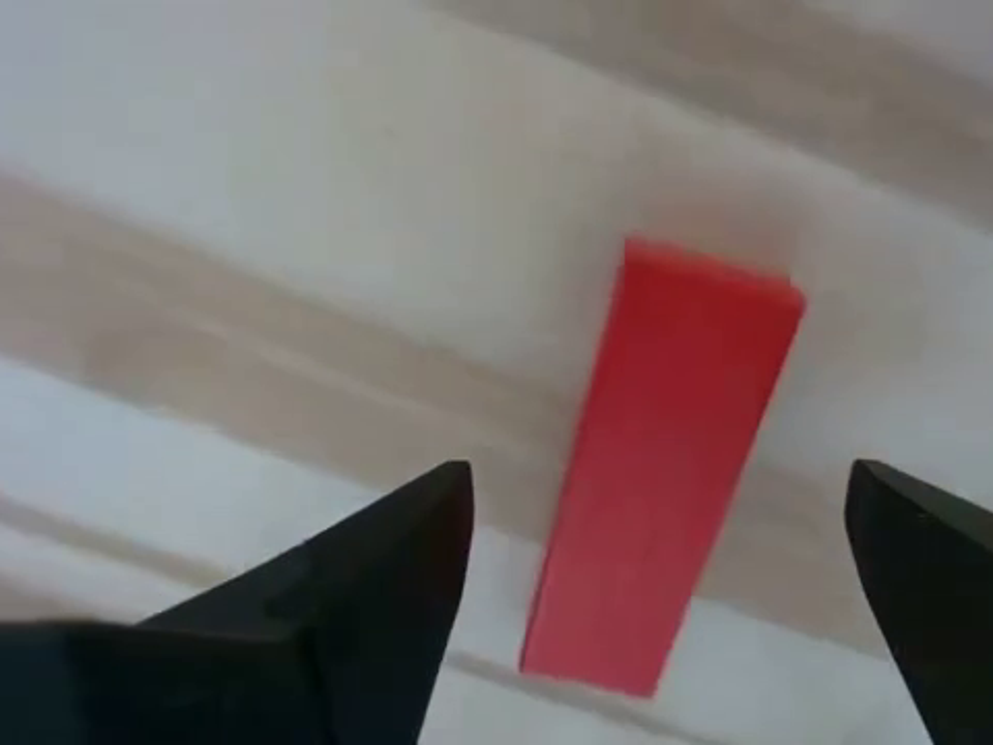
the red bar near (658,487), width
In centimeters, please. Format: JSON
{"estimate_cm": 3.1}
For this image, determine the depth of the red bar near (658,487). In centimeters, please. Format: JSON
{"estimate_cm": 12.3}
